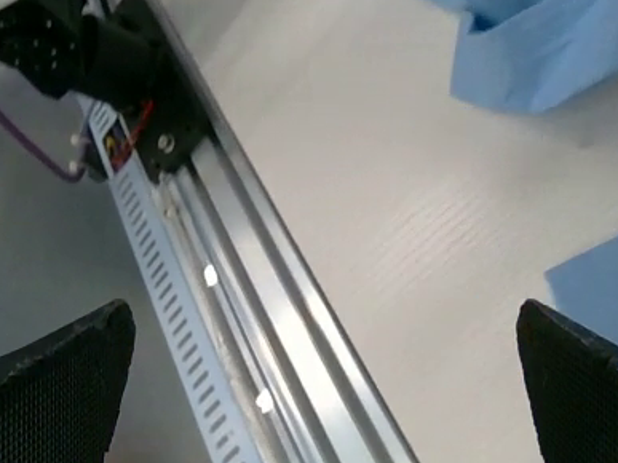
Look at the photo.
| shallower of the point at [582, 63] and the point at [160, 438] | the point at [582, 63] |
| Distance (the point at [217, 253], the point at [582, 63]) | 0.27 meters |
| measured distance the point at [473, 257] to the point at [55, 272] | 0.41 meters |
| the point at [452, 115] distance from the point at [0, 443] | 0.29 meters |
